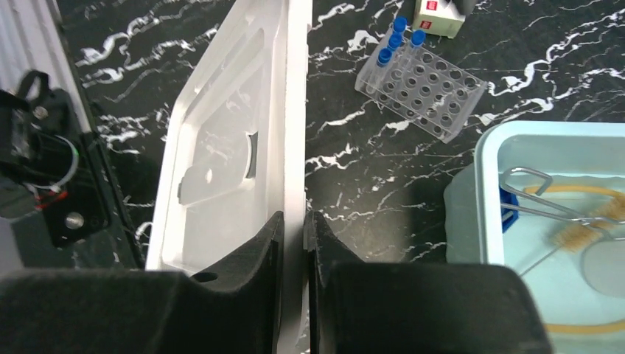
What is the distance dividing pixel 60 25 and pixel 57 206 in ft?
0.830

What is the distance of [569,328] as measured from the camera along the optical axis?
34.3 centimetres

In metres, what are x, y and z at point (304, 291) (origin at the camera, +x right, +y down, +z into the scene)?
(-0.003, 0.042, 0.122)

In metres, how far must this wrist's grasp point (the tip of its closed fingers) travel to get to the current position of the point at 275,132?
0.043

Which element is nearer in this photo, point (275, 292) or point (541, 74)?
point (275, 292)

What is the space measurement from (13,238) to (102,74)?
0.229 metres

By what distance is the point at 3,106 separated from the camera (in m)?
0.282

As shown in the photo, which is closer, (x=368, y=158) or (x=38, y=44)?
(x=368, y=158)

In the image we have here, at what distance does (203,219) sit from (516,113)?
0.385 meters

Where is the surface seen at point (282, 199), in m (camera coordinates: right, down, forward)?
(-0.012, 0.008, 0.131)

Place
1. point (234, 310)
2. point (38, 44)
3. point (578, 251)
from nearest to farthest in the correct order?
point (234, 310) → point (578, 251) → point (38, 44)

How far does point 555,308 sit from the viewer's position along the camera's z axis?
0.349 m

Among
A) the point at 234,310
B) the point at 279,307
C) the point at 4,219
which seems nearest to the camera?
the point at 234,310

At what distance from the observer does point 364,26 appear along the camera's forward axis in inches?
16.54

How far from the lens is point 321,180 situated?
385 mm

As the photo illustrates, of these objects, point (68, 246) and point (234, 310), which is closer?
point (234, 310)

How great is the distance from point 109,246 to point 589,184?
1.813ft

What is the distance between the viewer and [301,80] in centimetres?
14.2

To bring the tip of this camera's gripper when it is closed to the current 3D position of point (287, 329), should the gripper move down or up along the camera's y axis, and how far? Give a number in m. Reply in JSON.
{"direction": "down", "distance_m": 0.037}

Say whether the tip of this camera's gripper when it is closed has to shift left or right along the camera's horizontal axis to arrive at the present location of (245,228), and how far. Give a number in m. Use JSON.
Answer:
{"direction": "left", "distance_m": 0.032}

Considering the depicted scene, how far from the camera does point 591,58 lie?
404 millimetres

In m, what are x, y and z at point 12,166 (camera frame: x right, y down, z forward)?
(-0.275, -0.013, 0.289)

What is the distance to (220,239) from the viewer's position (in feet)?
0.740

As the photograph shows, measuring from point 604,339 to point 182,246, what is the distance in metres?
0.450

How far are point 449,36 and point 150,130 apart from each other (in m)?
0.402

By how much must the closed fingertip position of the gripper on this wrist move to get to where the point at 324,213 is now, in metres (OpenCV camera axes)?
(0.021, 0.021, 0.228)

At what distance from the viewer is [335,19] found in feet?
1.389
